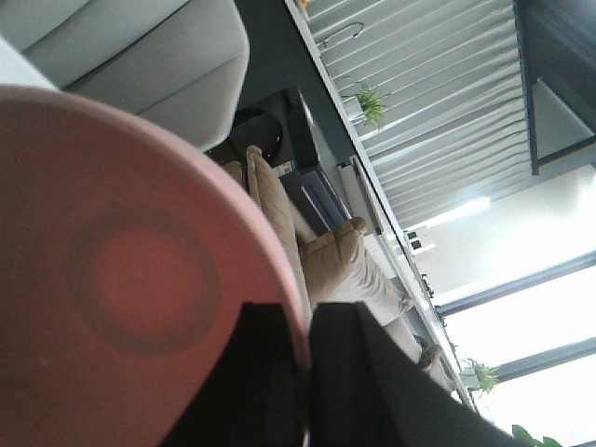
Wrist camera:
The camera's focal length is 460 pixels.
The camera sees the spot at pixel column 342, row 196 at a depth of 84.3 inches.
Measured from the camera, the spot at pixel column 59, row 84 is 40.1 inches away.
The distance between the lens and the spot at pixel column 342, row 164 is 103.9 inches.
Between the spot at pixel column 144, row 64 and the spot at pixel column 243, row 279, the greater distance from the camera belongs to the spot at pixel column 144, row 64.
The straight-line distance between the spot at pixel column 59, row 84 and the spot at pixel column 144, row 64 is 7.4 inches.
